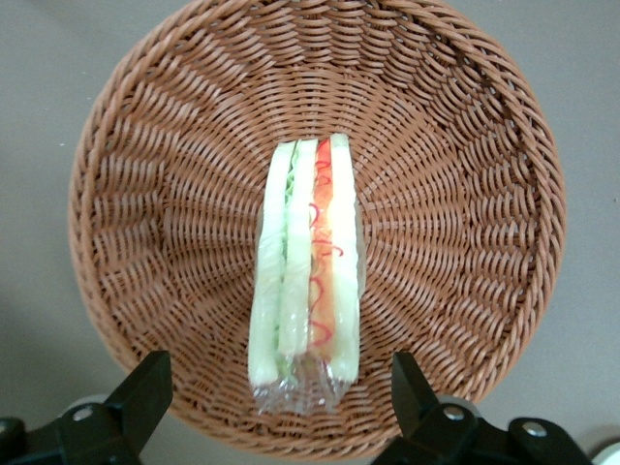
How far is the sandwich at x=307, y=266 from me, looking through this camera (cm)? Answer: Approximately 18.0 cm.
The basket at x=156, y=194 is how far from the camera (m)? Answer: Approximately 0.259 m.
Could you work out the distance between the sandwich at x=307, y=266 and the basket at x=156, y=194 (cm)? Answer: Approximately 13.9 cm.
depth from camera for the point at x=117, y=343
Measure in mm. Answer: Approximately 231 mm.
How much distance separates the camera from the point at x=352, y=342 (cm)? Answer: Approximately 16.7 cm.
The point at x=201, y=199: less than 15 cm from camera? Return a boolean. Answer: False
